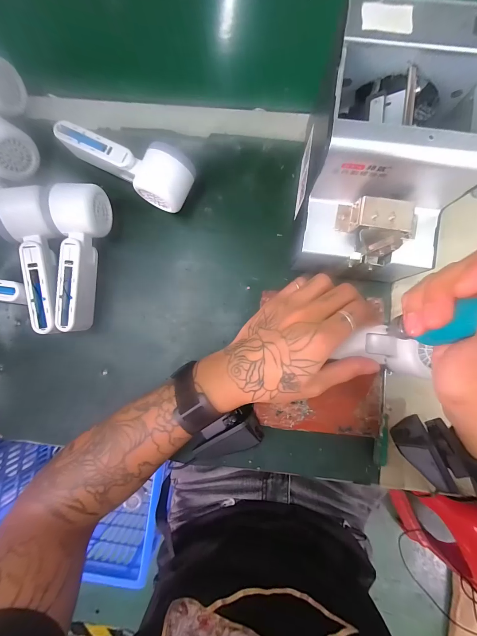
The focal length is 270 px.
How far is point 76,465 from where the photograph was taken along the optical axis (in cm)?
25.5

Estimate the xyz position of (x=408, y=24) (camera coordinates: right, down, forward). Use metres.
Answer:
(0.122, -0.210, 0.195)

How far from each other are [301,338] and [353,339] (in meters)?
0.070

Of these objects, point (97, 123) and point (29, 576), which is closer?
point (29, 576)

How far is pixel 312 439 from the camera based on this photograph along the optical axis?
12.59 inches

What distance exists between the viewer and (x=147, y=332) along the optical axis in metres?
0.337

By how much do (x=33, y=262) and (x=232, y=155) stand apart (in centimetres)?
26.2

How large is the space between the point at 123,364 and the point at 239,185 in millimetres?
266

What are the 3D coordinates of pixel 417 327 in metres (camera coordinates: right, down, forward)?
(0.120, 0.007, 0.182)

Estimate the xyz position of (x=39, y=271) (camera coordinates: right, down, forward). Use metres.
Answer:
(-0.218, -0.051, 0.299)

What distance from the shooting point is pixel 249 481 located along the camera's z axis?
1.382 feet

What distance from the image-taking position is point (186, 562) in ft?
1.187

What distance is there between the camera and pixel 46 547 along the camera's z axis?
0.230 m

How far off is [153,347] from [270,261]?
180 mm

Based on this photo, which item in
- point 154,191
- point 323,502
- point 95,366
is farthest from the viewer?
point 323,502

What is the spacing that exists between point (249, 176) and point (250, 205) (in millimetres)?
35

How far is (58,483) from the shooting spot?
0.826 feet

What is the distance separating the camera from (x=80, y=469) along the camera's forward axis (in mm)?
254

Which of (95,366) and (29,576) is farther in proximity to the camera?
(95,366)

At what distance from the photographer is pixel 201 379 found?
0.831 feet

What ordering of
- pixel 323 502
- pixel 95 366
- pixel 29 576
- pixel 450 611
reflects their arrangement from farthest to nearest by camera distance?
pixel 450 611 > pixel 323 502 > pixel 95 366 > pixel 29 576

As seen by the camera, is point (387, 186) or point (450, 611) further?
point (450, 611)

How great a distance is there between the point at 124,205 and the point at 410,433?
1.264ft
